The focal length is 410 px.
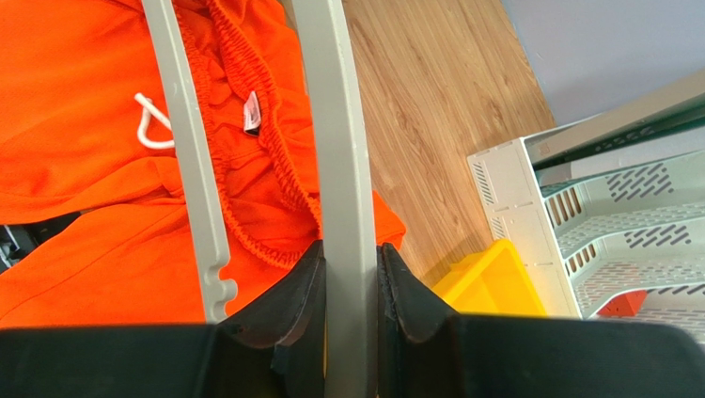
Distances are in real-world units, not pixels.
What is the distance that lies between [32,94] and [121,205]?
10.2 cm

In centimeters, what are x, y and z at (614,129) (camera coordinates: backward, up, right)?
(-42.6, 7.3, 27.7)

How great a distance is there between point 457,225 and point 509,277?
0.09 m

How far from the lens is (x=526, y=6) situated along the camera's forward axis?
2.225 ft

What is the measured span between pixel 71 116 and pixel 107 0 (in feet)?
0.35

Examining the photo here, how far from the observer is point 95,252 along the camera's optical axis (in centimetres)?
30.3

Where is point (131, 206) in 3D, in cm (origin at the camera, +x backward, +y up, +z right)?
(-31.6, -0.6, -17.4)

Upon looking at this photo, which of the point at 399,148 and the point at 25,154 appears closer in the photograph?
the point at 25,154

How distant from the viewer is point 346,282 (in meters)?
0.11

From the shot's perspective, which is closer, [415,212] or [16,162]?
[16,162]

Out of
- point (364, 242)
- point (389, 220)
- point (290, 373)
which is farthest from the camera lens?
point (389, 220)

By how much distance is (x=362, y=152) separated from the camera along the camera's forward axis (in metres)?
0.12

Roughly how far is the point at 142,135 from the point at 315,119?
0.26m

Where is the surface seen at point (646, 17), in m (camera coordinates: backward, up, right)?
(-0.570, 0.256, 0.416)

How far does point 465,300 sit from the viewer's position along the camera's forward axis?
520 millimetres

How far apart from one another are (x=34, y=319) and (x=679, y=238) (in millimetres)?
779

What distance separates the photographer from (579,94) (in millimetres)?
674

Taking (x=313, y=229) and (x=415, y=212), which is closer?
(x=313, y=229)

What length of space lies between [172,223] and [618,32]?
66.4 centimetres

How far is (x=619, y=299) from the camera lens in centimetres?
62.0

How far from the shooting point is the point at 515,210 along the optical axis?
1.746 feet

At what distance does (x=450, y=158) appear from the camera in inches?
21.86

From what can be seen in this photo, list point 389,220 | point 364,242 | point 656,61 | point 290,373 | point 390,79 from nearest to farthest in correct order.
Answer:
point 290,373
point 364,242
point 389,220
point 390,79
point 656,61
